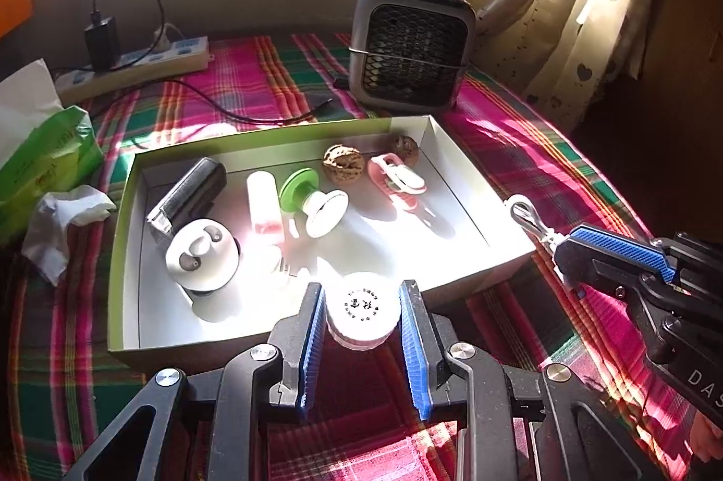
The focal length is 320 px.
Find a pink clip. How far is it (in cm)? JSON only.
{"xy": [388, 172], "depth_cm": 23.0}
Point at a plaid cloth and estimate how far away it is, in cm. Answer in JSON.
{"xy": [365, 466], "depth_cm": 11.9}
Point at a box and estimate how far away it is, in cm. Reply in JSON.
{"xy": [460, 243], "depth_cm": 21.9}
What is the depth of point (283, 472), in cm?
11.1
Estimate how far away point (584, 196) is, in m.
0.29
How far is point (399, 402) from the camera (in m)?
0.14
